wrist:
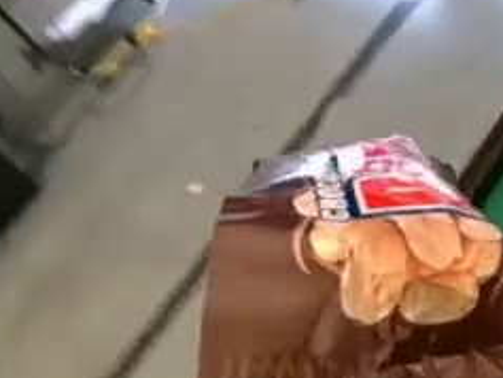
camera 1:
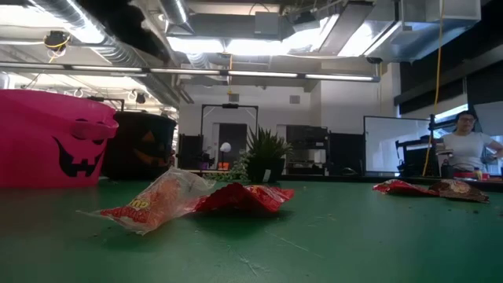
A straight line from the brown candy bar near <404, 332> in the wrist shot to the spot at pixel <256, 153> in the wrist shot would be 2.1 metres long.
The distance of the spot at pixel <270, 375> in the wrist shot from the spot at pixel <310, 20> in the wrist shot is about 2.5 metres.
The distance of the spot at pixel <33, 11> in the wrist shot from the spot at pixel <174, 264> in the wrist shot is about 2.1 metres.
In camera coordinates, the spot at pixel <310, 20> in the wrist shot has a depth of 2.5 metres.
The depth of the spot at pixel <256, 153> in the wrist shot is 2.1 metres.
